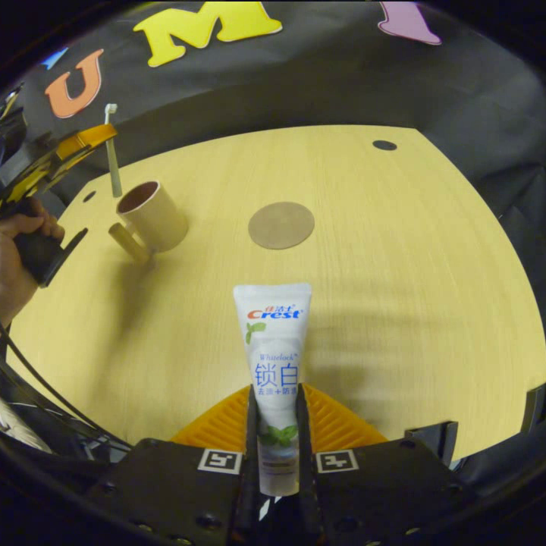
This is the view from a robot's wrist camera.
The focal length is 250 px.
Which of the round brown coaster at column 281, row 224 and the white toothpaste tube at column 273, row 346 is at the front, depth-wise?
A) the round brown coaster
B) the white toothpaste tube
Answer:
B
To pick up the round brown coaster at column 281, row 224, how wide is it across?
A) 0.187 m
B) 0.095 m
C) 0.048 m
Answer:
B
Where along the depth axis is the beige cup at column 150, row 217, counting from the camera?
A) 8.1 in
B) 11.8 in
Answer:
B
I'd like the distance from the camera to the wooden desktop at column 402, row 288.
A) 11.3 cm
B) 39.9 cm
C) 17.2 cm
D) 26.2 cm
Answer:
D
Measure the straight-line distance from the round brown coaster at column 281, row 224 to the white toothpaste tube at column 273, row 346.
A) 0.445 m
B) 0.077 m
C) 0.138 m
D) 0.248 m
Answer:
D
